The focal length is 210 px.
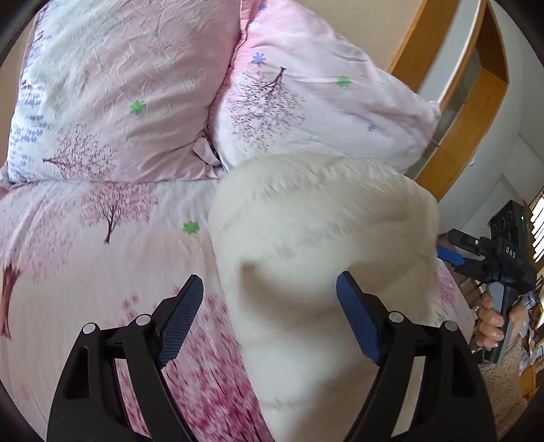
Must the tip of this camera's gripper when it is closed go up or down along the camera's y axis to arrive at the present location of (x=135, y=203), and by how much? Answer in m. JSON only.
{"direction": "up", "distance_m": 0.060}

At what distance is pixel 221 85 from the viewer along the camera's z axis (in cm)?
28.7

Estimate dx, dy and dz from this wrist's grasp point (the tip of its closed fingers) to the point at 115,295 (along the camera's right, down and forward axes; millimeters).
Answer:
(-144, 33, 16)

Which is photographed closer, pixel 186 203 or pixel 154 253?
pixel 154 253

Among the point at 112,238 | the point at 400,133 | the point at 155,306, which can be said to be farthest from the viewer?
the point at 400,133

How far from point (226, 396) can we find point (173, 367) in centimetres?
4.9

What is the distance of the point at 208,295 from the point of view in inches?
7.42

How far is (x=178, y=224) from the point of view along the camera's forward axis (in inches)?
9.60

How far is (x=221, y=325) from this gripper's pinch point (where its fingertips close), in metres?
0.085

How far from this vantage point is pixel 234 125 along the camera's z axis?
304 mm

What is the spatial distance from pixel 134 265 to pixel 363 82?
1.267ft

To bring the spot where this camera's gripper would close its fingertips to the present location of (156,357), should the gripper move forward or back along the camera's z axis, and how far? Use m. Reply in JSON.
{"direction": "back", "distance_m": 0.076}

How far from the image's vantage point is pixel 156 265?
186mm

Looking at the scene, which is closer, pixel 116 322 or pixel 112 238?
pixel 116 322

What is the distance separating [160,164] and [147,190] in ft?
0.140

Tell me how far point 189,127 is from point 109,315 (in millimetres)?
269

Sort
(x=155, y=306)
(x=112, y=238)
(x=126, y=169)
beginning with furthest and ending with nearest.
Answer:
(x=126, y=169)
(x=112, y=238)
(x=155, y=306)

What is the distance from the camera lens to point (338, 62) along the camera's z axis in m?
0.226

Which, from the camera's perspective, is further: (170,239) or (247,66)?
(247,66)

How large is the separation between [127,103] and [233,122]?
16.8 centimetres

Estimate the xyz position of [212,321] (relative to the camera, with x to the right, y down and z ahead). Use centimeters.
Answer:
(-5.3, 9.1, 17.1)

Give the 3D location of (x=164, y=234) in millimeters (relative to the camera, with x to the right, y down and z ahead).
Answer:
(-124, 14, 223)

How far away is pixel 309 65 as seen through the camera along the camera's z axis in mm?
236

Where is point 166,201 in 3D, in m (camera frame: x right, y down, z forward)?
(-0.145, -0.029, 0.265)

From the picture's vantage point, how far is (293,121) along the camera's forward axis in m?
0.305

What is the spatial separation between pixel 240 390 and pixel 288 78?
38.3 cm

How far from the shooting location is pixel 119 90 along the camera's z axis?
0.583 feet
